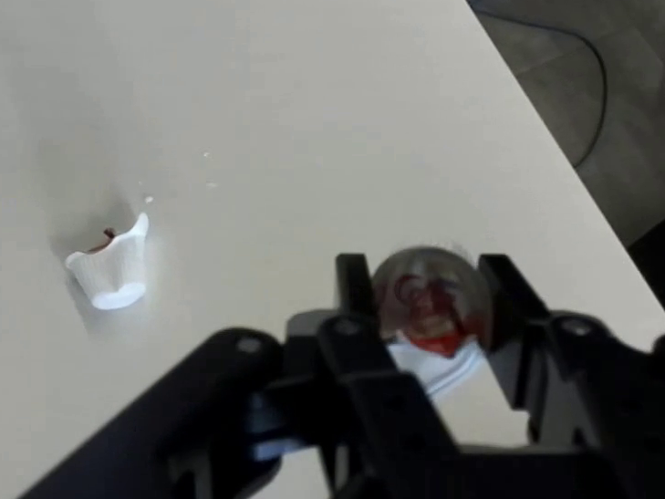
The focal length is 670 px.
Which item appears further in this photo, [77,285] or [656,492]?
[77,285]

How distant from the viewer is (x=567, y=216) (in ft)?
1.141

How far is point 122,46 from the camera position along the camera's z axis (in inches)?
15.08

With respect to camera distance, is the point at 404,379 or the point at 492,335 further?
the point at 492,335

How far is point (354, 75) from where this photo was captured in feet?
1.226

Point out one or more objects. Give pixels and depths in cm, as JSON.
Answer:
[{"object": "small container", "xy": [434, 320], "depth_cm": 15.7}]

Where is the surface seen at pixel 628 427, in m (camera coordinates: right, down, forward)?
(0.040, 0.024, 0.094)

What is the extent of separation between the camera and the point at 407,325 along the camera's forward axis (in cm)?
15.8

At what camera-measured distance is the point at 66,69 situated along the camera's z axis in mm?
379

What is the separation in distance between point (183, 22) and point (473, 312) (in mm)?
297

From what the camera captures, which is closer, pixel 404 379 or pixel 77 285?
pixel 404 379

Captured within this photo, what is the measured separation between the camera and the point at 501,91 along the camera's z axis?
0.369 metres

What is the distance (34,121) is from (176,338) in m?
0.153

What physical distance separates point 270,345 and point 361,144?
0.255m

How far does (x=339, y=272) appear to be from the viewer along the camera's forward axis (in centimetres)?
15.4

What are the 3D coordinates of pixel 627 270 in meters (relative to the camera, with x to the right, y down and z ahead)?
(0.145, 0.010, 0.340)

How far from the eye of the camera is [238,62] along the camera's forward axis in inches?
14.88

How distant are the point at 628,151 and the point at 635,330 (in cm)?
108.5
